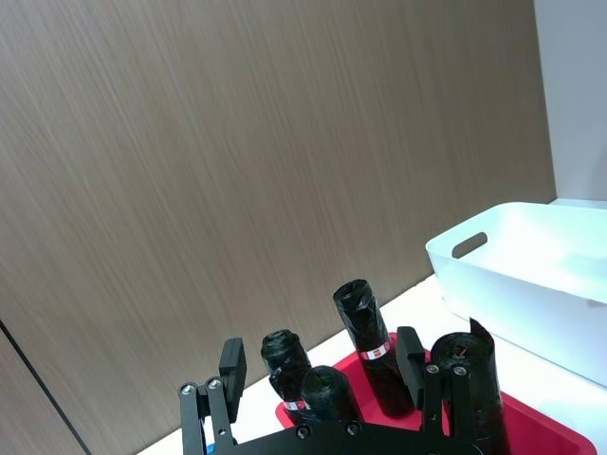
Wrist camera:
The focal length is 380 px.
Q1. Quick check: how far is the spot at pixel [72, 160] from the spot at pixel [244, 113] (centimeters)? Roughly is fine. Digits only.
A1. 22

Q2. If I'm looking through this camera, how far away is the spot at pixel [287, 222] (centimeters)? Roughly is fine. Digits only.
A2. 57

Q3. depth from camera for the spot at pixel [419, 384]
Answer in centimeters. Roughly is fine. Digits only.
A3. 15

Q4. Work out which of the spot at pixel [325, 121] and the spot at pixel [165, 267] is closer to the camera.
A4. spot at pixel [165, 267]

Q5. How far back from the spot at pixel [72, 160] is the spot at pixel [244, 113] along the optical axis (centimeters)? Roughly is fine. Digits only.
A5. 8

